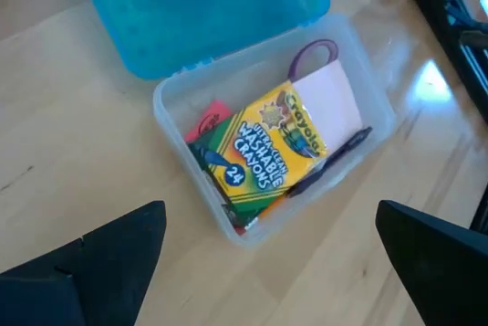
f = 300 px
[request] How far is the purple scissors handle at pixel (327, 43) from the fingertips, broken down into sideways, up-down and forward-back? Give it in metres.
[reply] That's 0.076 metres right, 0.069 metres up and 0.226 metres forward.
[request] Is the yellow-green crayon box at pixel (262, 149) less than 0.07 metres away from the gripper tips or not? (Y/N)
[reply] N
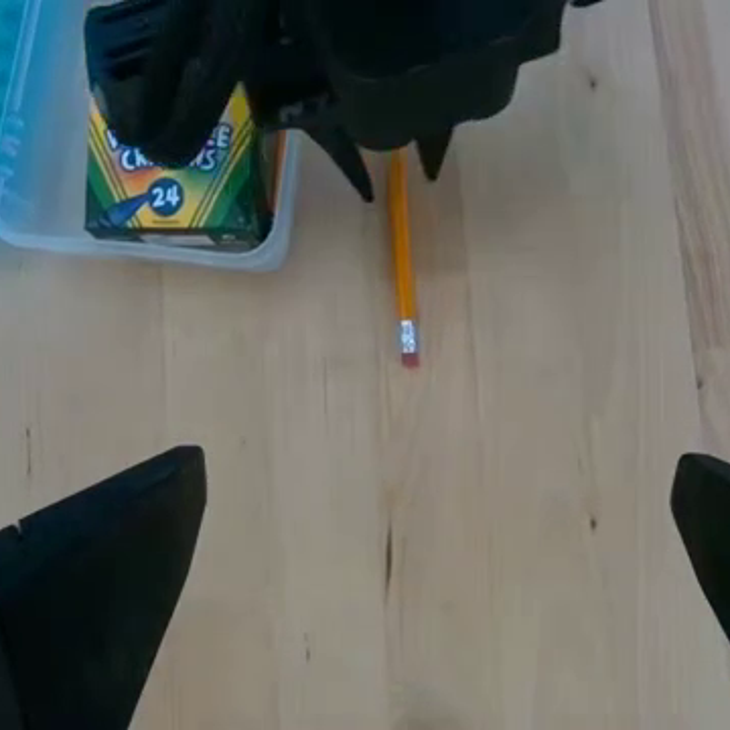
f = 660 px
[request] How far is the yellow-green crayon box at pixel (201, 203) from the fingertips, broken down into sideways, up-down and forward-back? Give it in metres.
[reply] That's 0.084 metres left, 0.029 metres up and 0.181 metres forward.
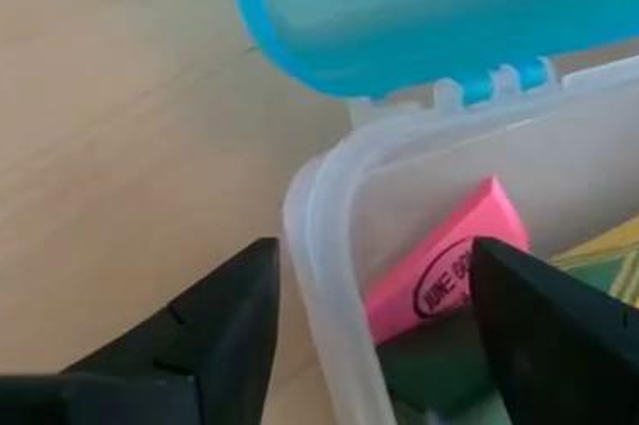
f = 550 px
[request] How far is the pink eraser at pixel (420, 291) from the fingertips, broken down into sideways, up-down and forward-back? Give it in metres.
[reply] That's 0.013 metres right, 0.013 metres down and 0.012 metres forward.
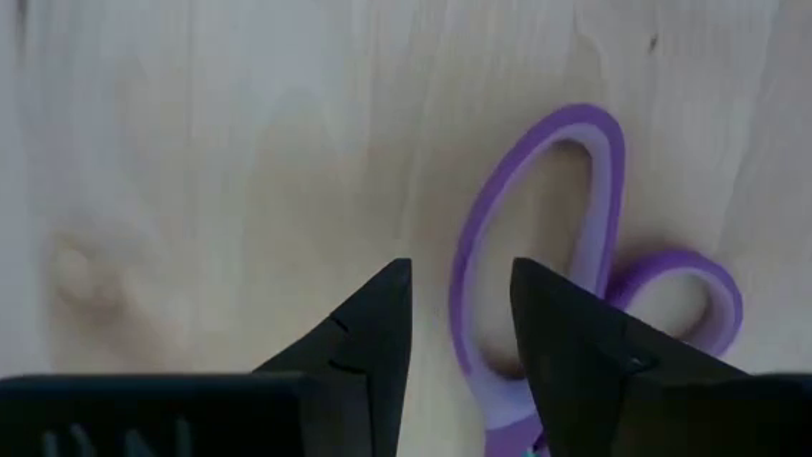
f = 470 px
[request] How far is the purple-handled scissors at pixel (582, 125) from the fingertips, broken down into sideways, up-down and forward-back? Give it in metres.
[reply] That's 0.029 metres right, 0.035 metres up and 0.014 metres forward.
